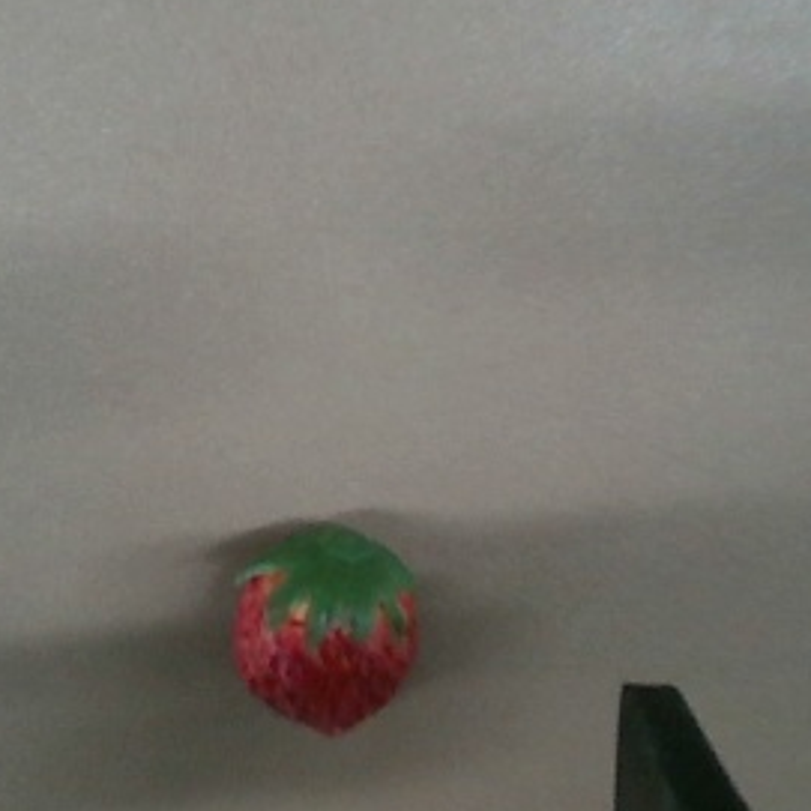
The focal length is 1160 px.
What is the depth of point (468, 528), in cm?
20.9
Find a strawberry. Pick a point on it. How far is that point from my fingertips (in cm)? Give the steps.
Where the fingertips would meet: at (277, 747), depth ≈ 16.4 cm
Strawberry: at (324, 617), depth ≈ 18.7 cm
Ahead = object depth − fingertip depth = 18.7 − 16.4 = 2.3 cm
Right of the fingertips ≈ 0.6 cm
Down from the fingertips ≈ -1.2 cm
Straight-line distance = √(ahead² + right² + down²) = √(2.3² + 0.6² + (-1.2)²) = 2.7 cm
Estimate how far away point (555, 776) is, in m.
0.216
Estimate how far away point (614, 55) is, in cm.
19.7
